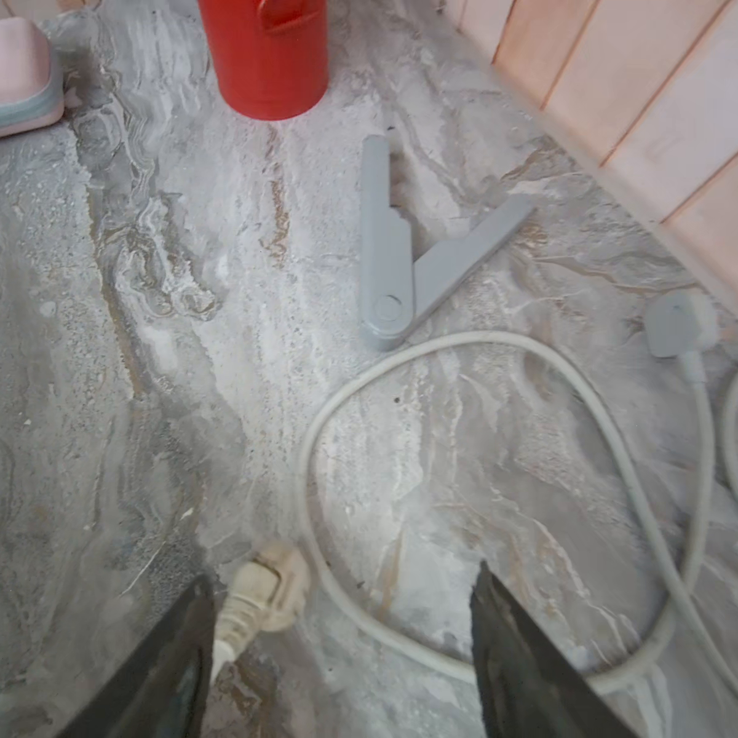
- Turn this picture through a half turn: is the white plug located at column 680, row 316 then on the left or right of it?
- left
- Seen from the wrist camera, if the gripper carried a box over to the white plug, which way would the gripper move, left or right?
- right
